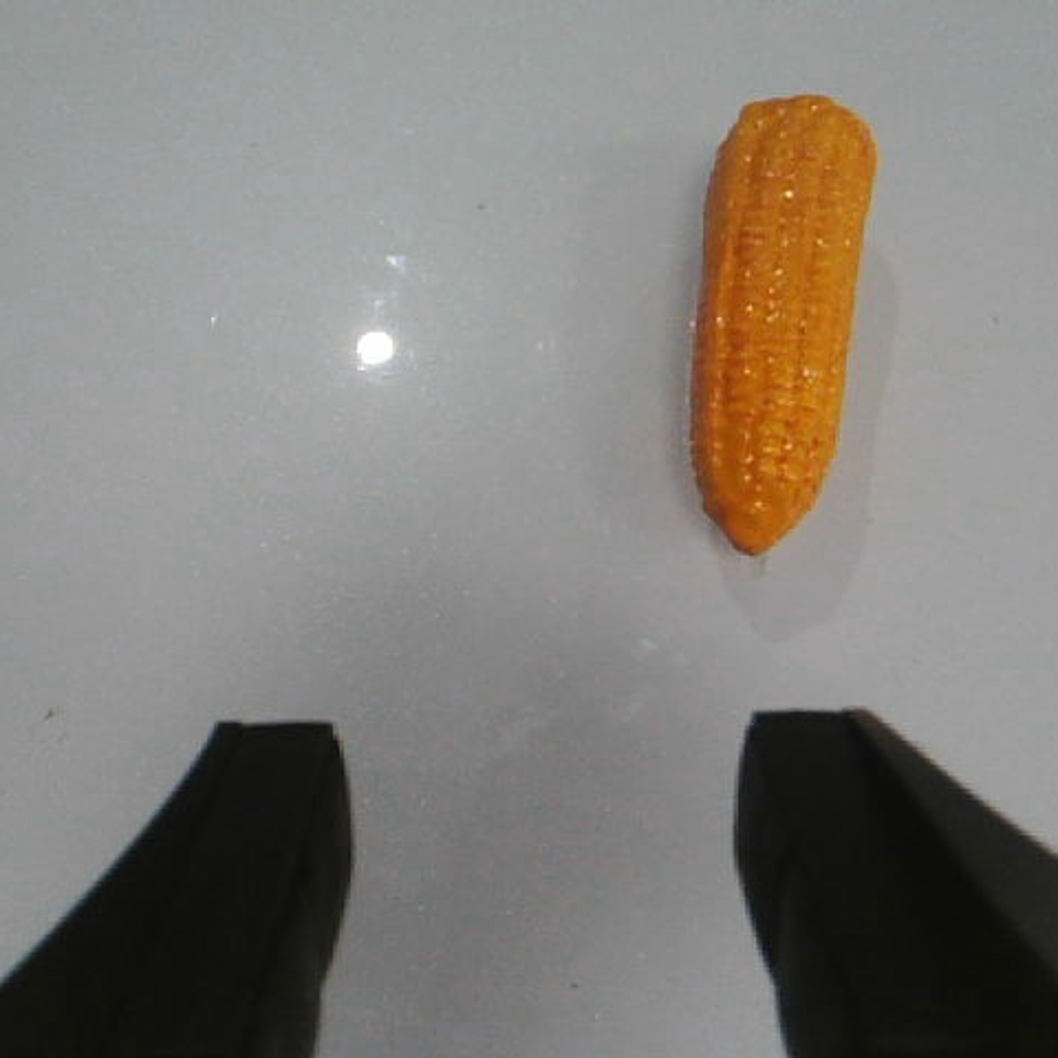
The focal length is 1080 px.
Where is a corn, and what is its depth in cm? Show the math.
Position in the image: (796, 164)
Edges: (740, 546), (803, 97)
Span in pixels = √((803 - 740)² + (546 - 97)²) = 453 px
True span ≈ 12.9 cm
Depth = focal length · true span / span in pixels = 1080 · 12.9 / 453 = 30.8 cm
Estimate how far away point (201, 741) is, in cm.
28.5
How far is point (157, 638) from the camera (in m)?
0.302
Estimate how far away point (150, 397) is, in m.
0.332
